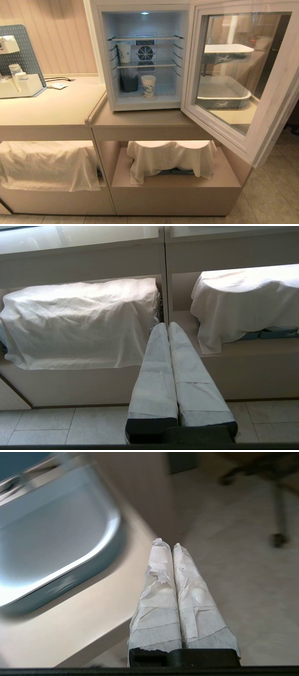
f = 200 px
Where along the depth axis is pixel (97,477), counting from the camera?
About 0.581 metres.
What's the camera's distance to the blurred tray at pixel (44,539)?
About 0.524 metres.
Does pixel (269,658) or pixel (101,506) sit farther from the camera?
Pixel (269,658).
Depth-wise, which is further back, pixel (255,493) or pixel (272,536)?
Pixel (255,493).
Is it pixel (217,524) or pixel (13,606) that's closer to the camera?
Pixel (13,606).
how far apart pixel (101,506) and the blurred tray at pixel (44,539)
About 0.171 metres.
